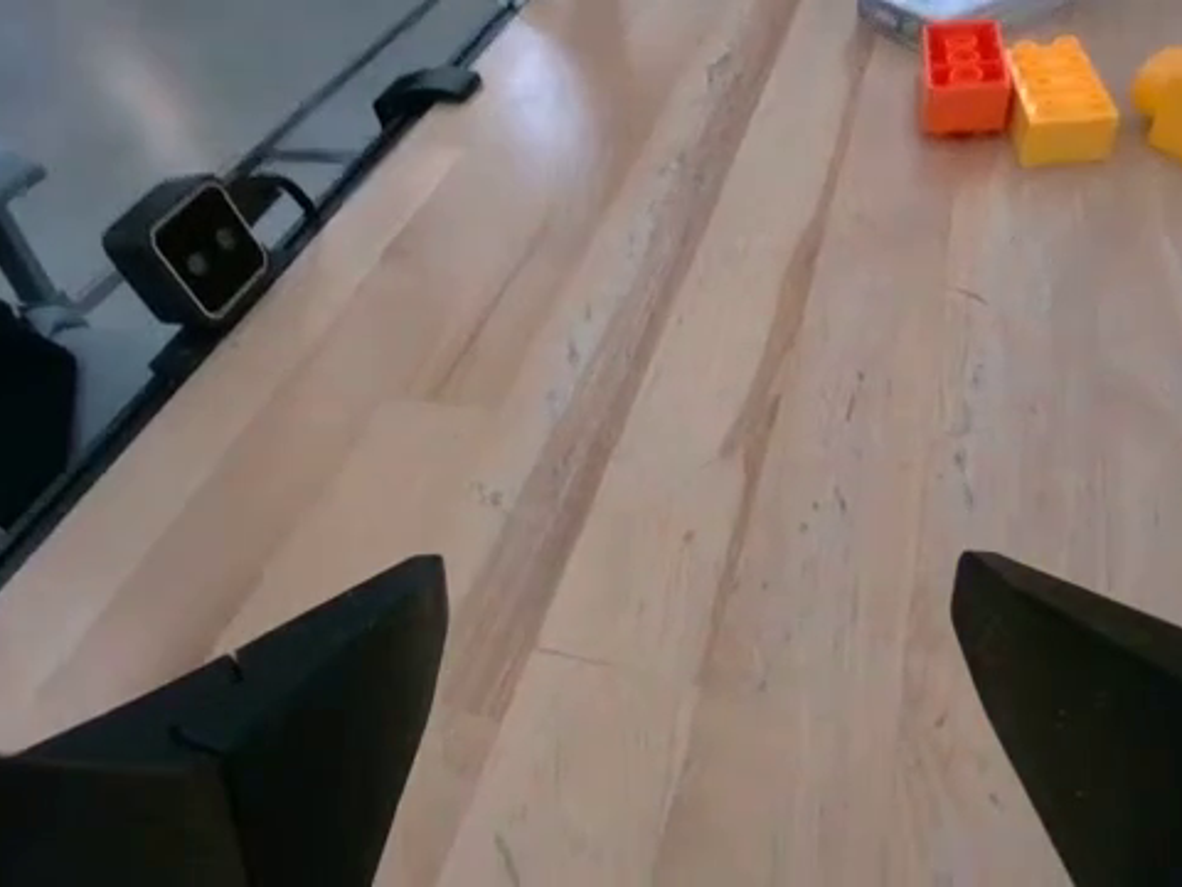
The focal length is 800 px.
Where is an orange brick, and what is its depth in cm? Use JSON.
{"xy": [966, 82], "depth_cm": 32.4}
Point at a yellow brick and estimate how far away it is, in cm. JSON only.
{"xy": [1065, 114], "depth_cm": 30.5}
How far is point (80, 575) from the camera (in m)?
0.259
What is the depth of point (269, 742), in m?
0.064
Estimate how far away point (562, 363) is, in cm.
28.8
